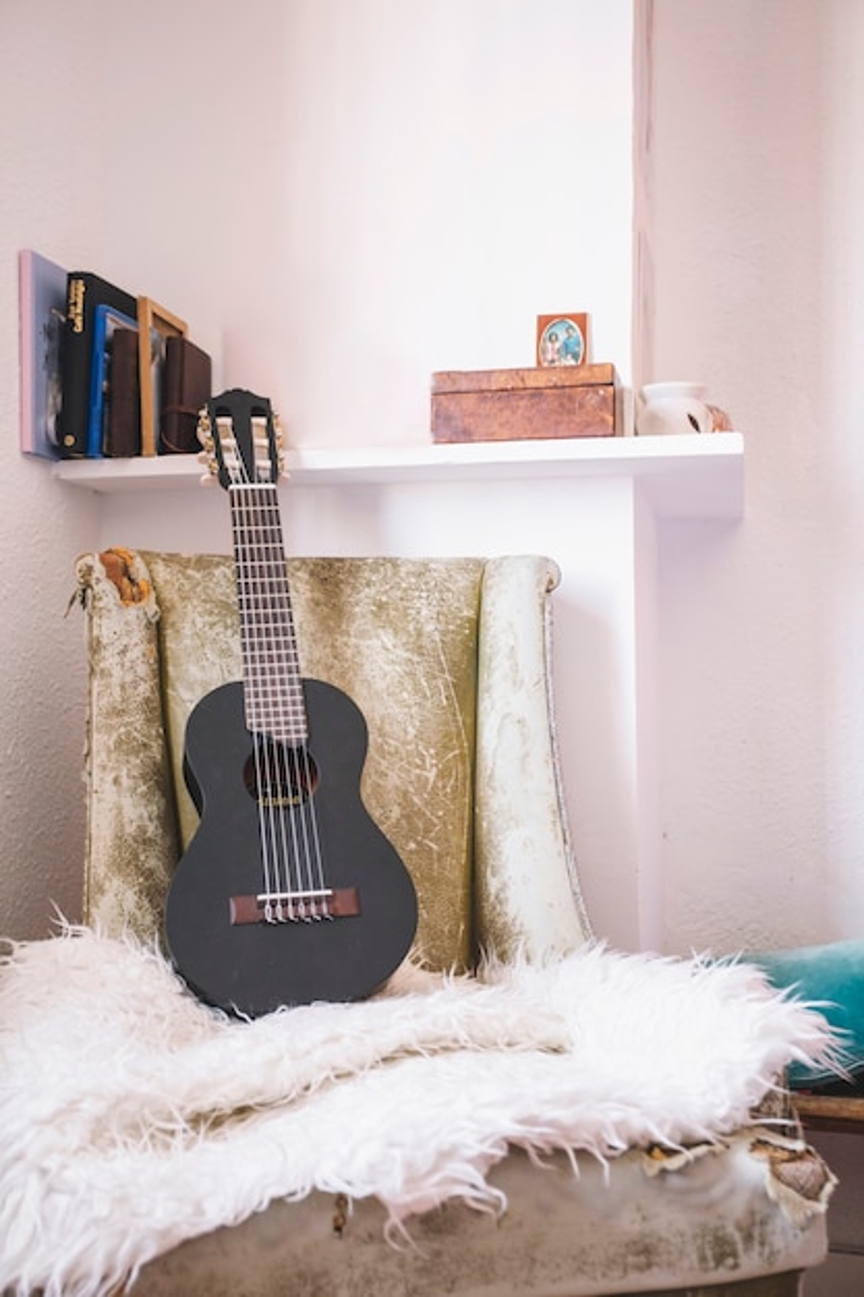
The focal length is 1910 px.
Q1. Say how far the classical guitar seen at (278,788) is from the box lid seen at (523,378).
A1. 1.9 feet

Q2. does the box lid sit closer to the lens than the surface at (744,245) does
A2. yes

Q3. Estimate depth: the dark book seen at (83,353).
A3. 7.7 feet

